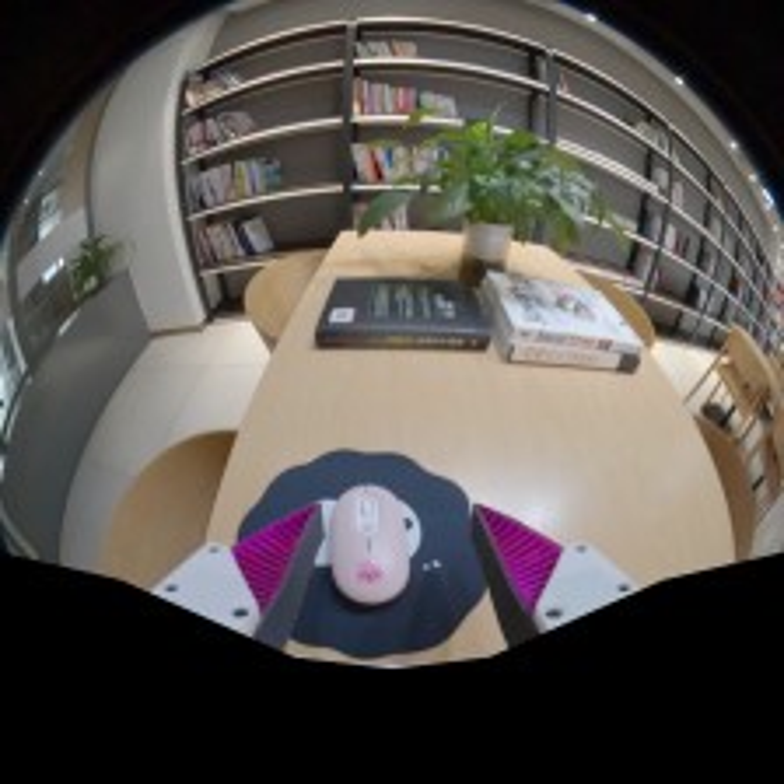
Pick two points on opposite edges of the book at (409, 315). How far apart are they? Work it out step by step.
Physical size ≈ 24.5 cm
Opposite edges: (323, 315), (484, 315)
Apparent size = 484 - 323 = 161 px
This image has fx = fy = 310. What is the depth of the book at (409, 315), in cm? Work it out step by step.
Depth = focal length · physical size / apparent size = 310 · 24.5 / 161 = 47.2 cm
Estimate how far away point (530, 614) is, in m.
0.064
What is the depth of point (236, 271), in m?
2.025
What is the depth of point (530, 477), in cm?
28.3
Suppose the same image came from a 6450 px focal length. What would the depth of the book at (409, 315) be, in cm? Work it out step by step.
Depth = focal length · physical size / apparent size = 6450 · 24.5 / 161 = 981.5 cm
